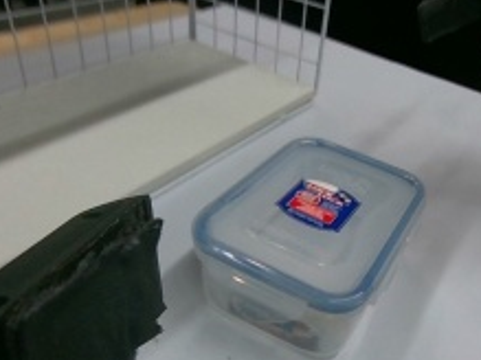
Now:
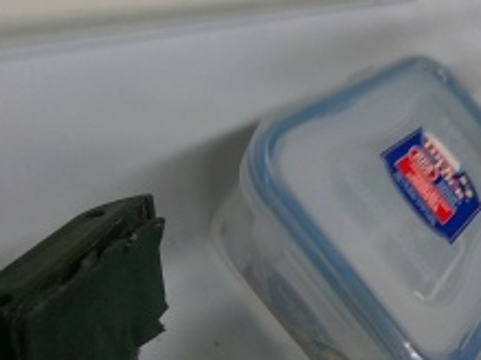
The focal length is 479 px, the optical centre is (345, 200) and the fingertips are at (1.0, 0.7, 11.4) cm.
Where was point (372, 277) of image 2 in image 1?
[285, 266]
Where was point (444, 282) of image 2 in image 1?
[339, 252]
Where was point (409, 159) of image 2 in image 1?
[297, 198]
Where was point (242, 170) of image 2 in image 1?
[193, 245]
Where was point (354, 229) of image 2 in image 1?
[267, 248]
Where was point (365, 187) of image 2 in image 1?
[269, 224]
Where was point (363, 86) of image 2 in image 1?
[256, 173]
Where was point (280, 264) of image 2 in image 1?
[235, 287]
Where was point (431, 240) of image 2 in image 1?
[322, 235]
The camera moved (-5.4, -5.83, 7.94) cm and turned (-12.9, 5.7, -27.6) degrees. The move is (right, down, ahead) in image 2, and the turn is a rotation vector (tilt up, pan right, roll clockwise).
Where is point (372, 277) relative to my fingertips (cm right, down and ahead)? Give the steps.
Same point in image 1: (285, 266)
Lens distortion: small
Without the rotation = (285, 266) rotated by (12.9, -5.7, 27.6) degrees = (239, 114)
Disparity in y = 114 - 277 = -163 px
Pixels from centre = 114 - 200 = -86 px
Depth = (focal length * move down - pixels from centre * move ahead) / disparity = (479 * (-5.83) - (-86) * 7.94) / (-163) = (-2792.57 - (-682.84)) / (-163) = -2109.73 / (-163) = 12.9 cm
Right of the camera = (x - centre x) * depth / focal length = (372 - 345) * 12.9 / 479 = 0.7 cm
Down from the camera = (y - centre y) * depth / focal length = (277 - 200) * 12.9 / 479 = 2.1 cm
Offset = (right, down, depth) - fingertips = (0.7, 2.1, 12.9) - (1.0, 0.7, 11.4) = (-0.3, 1.4, 1.5) cm
Between the fingers? maybe
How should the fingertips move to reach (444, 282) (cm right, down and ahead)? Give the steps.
Same point in image 1: (339, 252)
Lens distortion: small
Without the rotation = (339, 252) rotated by (12.9, -5.7, 27.6) degrees = (295, 128)
Disparity in y = 128 - 282 = -154 px
Pixels from centre = 128 - 200 = -72 px
Depth = (focal length * move down - pixels from centre * move ahead) / disparity = (479 * (-5.83) - (-72) * 7.94) / (-154) = (-2792.57 - (-571.68)) / (-154) = -2220.89 / (-154) = 14.4 cm
Right of the camera = (x - centre x) * depth / focal length = (444 - 345) * 14.4 / 479 = 3.0 cm
Down from the camera = (y - centre y) * depth / focal length = (282 - 200) * 14.4 / 479 = 2.5 cm
Offset = (right, down, depth) - fingertips = (3.0, 2.5, 14.4) - (1.0, 0.7, 11.4) = (2.0, 1.8, 3.0) cm
Between the fingers? no
